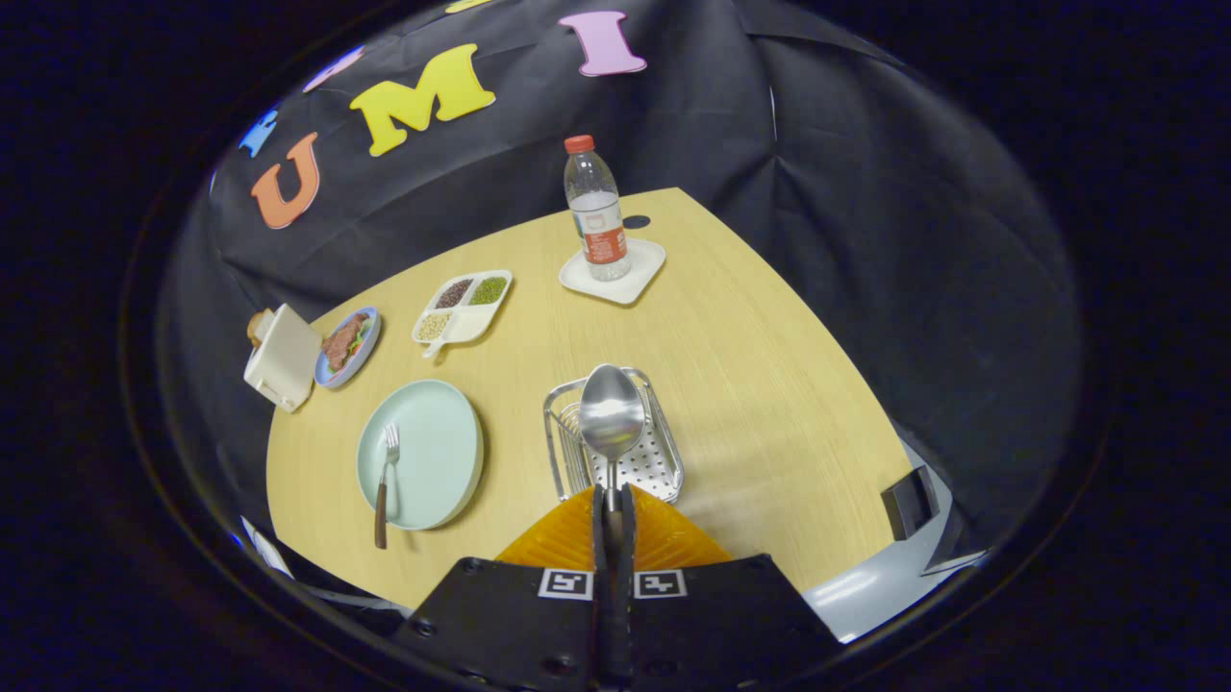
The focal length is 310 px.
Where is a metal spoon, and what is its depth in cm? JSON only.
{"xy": [600, 397], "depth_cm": 16.5}
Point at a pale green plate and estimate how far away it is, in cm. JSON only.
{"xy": [438, 469], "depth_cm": 27.5}
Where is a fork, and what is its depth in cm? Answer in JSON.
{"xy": [390, 429], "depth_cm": 31.2}
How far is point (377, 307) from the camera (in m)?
0.545
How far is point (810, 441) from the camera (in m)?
0.240
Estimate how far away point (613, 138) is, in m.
0.611
